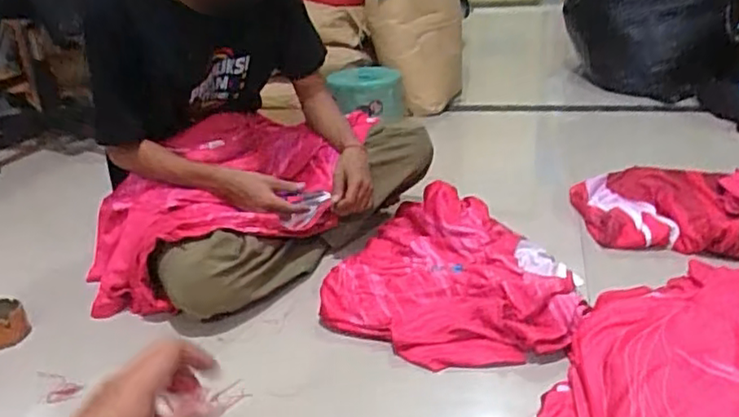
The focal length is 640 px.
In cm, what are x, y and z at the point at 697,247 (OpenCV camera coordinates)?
(66.5, 7.9, 128.7)

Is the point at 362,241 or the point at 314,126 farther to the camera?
the point at 314,126

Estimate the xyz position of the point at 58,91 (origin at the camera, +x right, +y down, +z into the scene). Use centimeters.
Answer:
(-116.8, -43.7, 239.0)

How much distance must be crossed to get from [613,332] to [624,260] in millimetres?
488

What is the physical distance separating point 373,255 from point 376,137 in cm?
31.7

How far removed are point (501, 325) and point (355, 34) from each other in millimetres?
1924

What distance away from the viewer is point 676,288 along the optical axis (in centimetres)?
95.7

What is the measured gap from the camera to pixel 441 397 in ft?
2.878

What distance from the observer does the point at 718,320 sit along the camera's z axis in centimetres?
84.4

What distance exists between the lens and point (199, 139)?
131.3 centimetres

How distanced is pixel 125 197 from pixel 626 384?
960 millimetres

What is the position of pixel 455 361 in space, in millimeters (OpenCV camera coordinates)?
(126, 224, 931)

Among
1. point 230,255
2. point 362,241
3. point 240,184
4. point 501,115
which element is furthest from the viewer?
point 501,115

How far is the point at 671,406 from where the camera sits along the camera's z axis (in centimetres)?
69.9

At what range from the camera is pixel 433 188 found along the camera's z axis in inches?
53.08

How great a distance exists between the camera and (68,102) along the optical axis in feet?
7.801

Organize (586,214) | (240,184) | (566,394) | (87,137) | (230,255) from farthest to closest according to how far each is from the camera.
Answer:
(87,137), (586,214), (240,184), (230,255), (566,394)

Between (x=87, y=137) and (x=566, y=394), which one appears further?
(x=87, y=137)

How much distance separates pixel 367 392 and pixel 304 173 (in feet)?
1.866

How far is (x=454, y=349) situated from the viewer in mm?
943

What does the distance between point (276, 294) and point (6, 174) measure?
1568 mm

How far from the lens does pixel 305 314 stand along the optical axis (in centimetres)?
105.9
